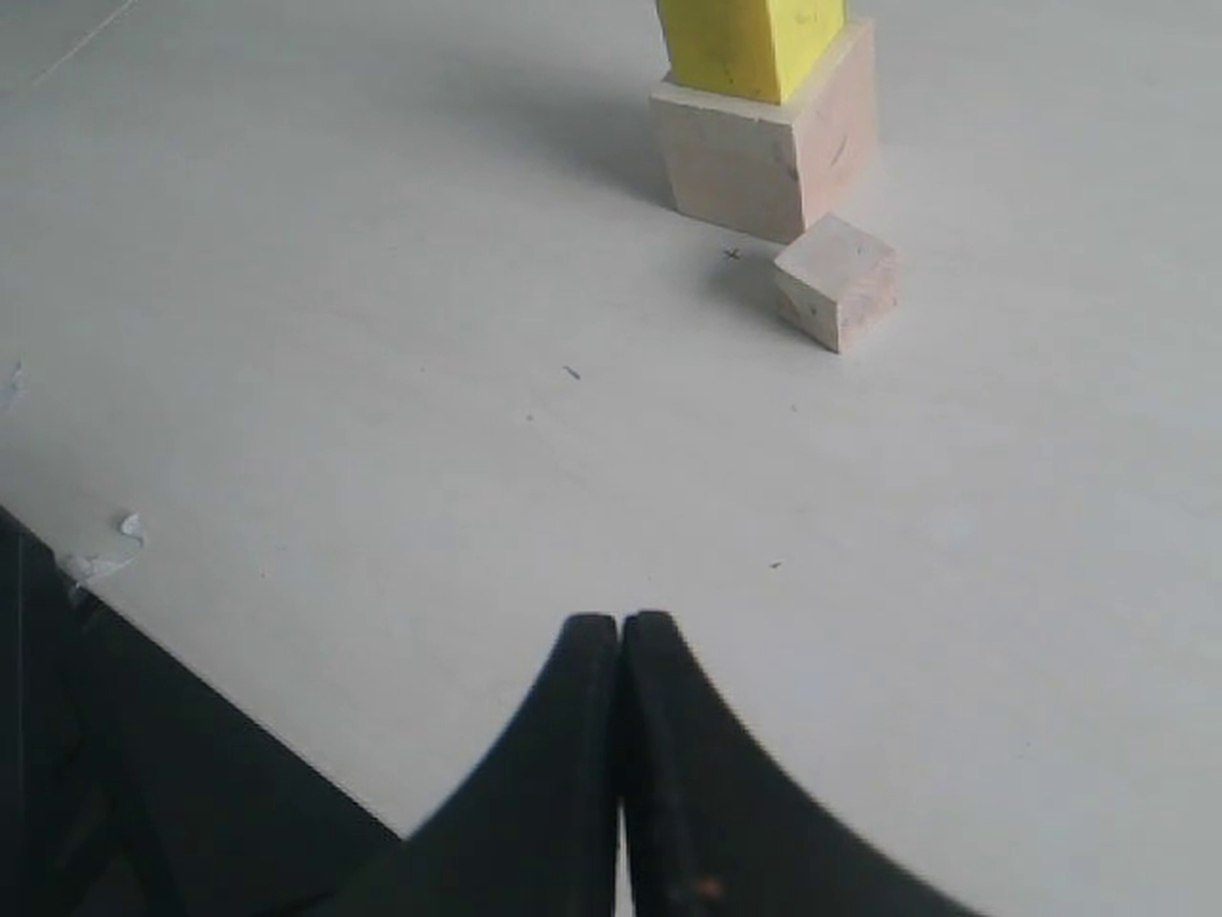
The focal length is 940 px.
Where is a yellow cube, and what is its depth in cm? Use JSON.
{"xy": [749, 48], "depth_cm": 41.7}
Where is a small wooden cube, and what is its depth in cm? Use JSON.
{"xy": [837, 272], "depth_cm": 42.2}
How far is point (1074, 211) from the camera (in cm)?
45.4
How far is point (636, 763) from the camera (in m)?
0.09
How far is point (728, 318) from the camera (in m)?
0.48
